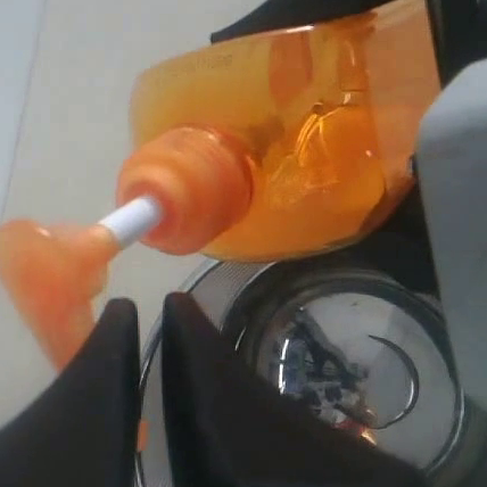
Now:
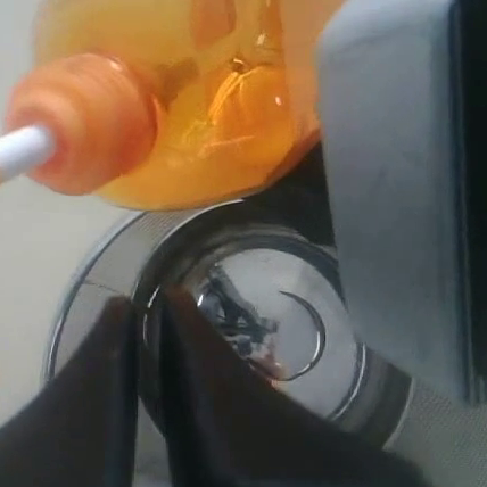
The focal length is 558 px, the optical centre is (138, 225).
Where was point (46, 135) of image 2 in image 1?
[154, 205]
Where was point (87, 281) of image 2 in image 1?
hidden
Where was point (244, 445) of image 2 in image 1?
on the gripper
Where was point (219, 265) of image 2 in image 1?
[304, 309]
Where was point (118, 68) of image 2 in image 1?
[214, 138]
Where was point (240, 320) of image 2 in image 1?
[327, 364]
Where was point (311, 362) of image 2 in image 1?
[404, 409]
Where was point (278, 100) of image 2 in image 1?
[364, 156]
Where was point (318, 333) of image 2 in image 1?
[411, 380]
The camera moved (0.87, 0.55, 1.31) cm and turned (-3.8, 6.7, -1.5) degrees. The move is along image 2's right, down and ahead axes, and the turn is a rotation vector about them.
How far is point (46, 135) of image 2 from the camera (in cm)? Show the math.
Match in image 1: (154, 205)
Lens distortion: small
Corrected for the turn = (154, 205) rotated by (3.8, -6.7, 1.5) degrees = (90, 167)
Parallax in x = 90 - 46 = 44 px
Pixels from centre = 90 - 138 = -48 px
Depth = (focal length × move right - pixels from centre × move ahead) / parallax = (558 × 0.87 - (-48) × 1.31) / 44 = (485.46 - (-62.88)) / 44 = 548.34 / 44 = 12.5 cm
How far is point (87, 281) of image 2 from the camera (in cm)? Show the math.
Match in image 1: hidden, so can't triangulate
Depth by eye ≈ 32.2 cm
